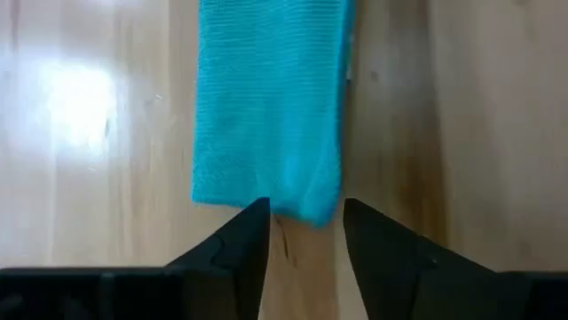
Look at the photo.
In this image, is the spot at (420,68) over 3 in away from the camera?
yes
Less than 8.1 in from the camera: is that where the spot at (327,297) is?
yes
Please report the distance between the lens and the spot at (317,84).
4.6 in.
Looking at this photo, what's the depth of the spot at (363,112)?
Close to 4.9 in.
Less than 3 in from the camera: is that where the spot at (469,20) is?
no
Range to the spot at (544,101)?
4.0 in from the camera.
